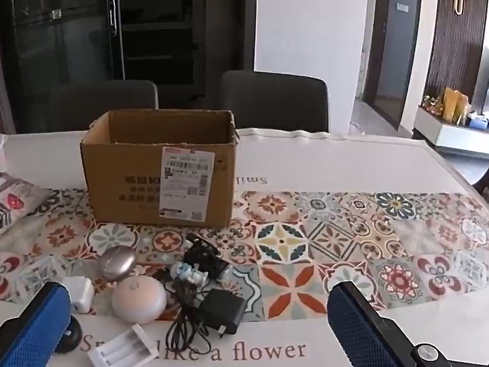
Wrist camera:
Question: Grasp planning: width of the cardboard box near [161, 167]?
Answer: roughly 23.3 cm

